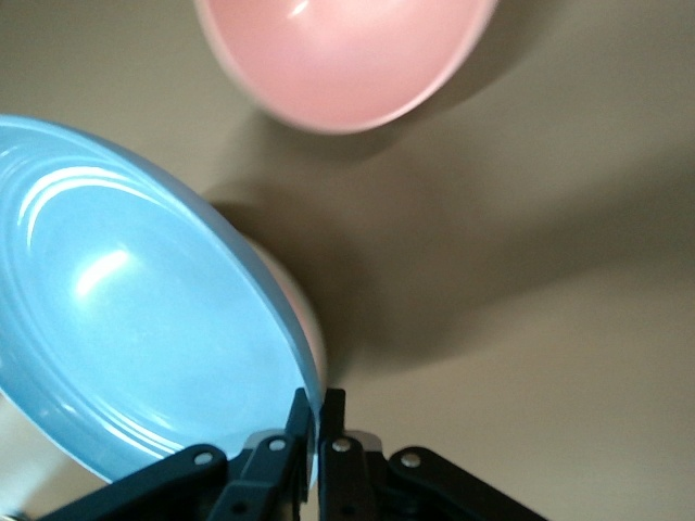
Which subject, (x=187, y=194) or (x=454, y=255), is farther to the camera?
(x=454, y=255)

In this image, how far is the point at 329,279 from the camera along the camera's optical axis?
294 millimetres

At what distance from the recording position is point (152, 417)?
0.708 ft

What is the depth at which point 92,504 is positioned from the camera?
94 mm

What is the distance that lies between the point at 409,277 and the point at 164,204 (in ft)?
0.512

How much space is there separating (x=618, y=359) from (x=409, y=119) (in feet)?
0.586

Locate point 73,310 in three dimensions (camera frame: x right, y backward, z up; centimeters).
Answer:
(-13.7, -20.6, -2.4)

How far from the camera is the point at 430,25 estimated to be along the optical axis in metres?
0.191

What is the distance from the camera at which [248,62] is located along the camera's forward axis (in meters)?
0.209

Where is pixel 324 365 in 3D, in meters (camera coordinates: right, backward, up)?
(-0.020, -0.315, -0.077)

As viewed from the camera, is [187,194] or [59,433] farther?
[59,433]

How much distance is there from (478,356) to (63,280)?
0.782ft

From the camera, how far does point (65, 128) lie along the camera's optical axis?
15.2 cm

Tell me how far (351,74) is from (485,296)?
0.483 feet

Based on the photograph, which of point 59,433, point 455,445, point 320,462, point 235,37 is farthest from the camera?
point 455,445

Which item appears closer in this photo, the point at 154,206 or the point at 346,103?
the point at 154,206

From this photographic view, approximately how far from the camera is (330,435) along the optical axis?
123 mm

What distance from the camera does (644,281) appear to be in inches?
8.41

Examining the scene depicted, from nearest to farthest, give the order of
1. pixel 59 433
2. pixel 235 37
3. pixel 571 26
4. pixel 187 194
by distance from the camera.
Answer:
pixel 187 194 < pixel 571 26 < pixel 235 37 < pixel 59 433

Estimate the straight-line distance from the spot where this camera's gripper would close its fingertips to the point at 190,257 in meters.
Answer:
0.084

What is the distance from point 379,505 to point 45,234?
0.608 feet

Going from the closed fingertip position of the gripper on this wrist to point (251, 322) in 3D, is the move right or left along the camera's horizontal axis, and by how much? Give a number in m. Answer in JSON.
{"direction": "left", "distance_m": 0.030}

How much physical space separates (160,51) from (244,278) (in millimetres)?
211

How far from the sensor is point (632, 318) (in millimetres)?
224

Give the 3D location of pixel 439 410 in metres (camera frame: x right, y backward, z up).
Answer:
(0.065, -0.304, -0.108)

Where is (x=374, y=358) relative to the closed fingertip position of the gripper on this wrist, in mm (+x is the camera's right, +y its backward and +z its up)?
(28, -144, -11)

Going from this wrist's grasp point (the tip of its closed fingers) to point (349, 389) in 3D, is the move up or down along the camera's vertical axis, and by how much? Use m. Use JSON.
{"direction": "down", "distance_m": 0.040}
